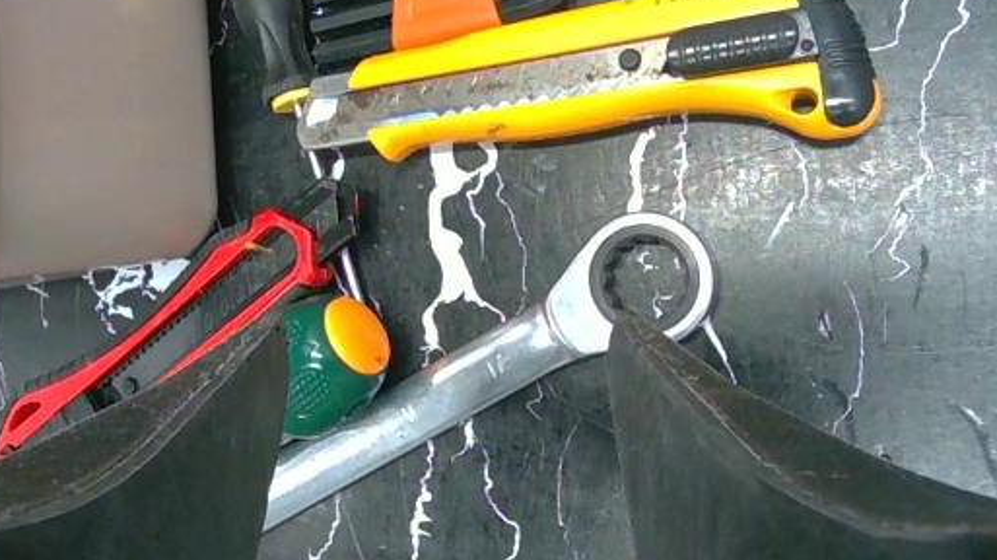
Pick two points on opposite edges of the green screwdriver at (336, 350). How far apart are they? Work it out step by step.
Physical size ~ 3.4 cm
Edges: (336, 290), (338, 422)
Size in the image = sqrt((338 - 336)**2 + (422 - 290)**2) = 132 px
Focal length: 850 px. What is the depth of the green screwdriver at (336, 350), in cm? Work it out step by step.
Depth = focal length * physical size / size in the image = 850 * 3.4 / 132 = 21.9 cm
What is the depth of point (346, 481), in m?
0.233
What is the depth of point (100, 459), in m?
0.083
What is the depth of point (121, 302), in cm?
27.4
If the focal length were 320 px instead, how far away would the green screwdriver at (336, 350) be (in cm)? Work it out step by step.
Depth = focal length * physical size / size in the image = 320 * 3.4 / 132 = 8.2 cm
